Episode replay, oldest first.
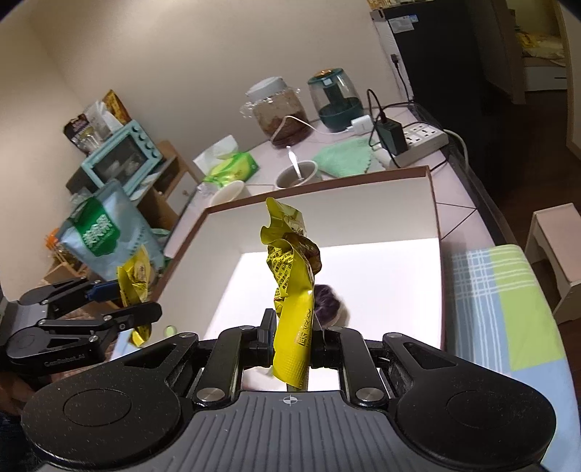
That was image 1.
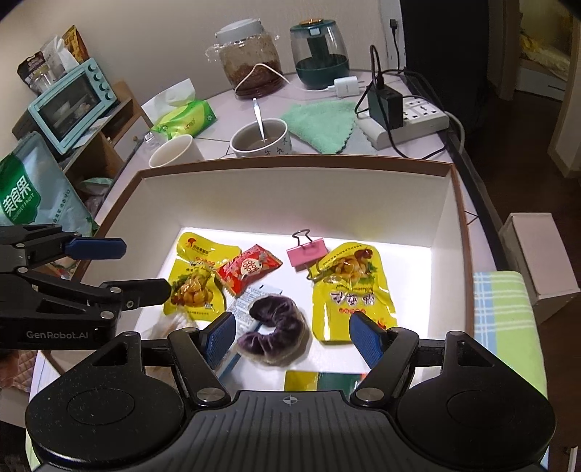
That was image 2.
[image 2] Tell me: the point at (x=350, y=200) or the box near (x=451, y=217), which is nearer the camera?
box near (x=451, y=217)
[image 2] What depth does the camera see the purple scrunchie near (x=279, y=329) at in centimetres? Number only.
22.5
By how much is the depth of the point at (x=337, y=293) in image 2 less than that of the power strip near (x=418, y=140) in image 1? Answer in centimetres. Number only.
19.9
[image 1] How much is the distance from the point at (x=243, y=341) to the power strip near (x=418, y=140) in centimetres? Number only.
50.4
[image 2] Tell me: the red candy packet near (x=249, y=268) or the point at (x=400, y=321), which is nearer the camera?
point at (x=400, y=321)
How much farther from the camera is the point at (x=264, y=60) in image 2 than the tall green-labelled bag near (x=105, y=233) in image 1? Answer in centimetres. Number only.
12.1
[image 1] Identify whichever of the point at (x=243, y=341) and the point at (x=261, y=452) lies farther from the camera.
point at (x=243, y=341)
